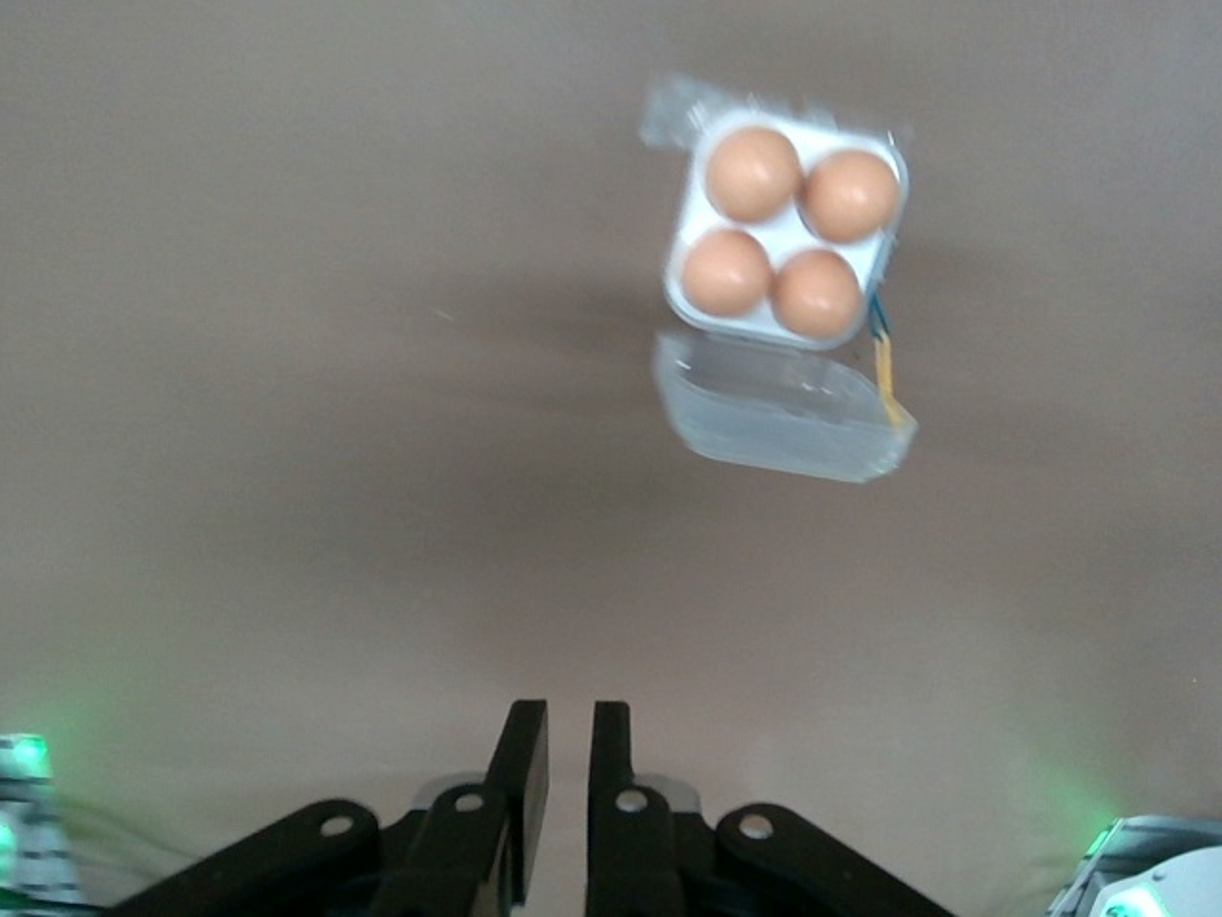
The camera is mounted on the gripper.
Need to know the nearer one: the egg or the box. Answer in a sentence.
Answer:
That would be the egg.
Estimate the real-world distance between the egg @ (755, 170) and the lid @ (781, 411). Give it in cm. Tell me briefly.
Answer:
Best guess: 14.4 centimetres.
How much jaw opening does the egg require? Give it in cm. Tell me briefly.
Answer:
Somewhere near 4.1 centimetres.
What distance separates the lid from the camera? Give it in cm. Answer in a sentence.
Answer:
It's roughly 42.1 centimetres from the lens.
